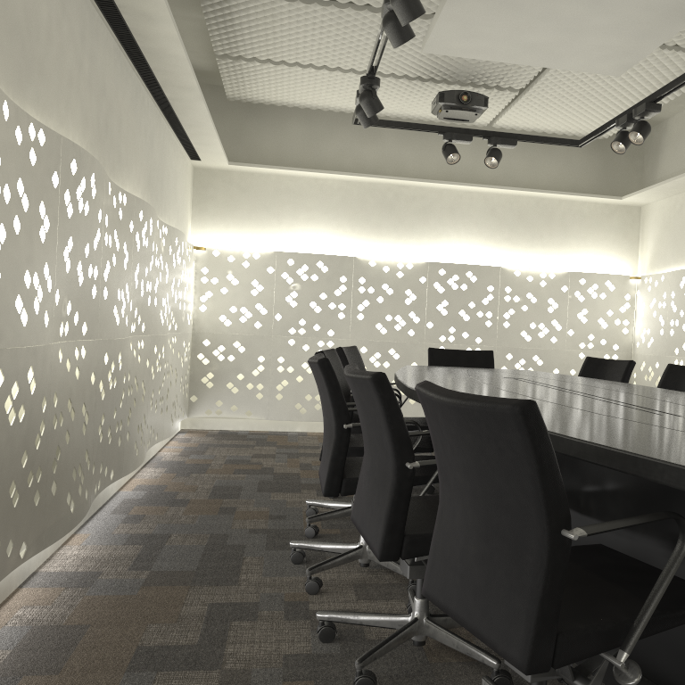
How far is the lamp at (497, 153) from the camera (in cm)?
488.4
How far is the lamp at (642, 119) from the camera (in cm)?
408.4
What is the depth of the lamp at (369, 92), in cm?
385.7
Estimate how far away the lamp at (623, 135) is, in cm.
430.3
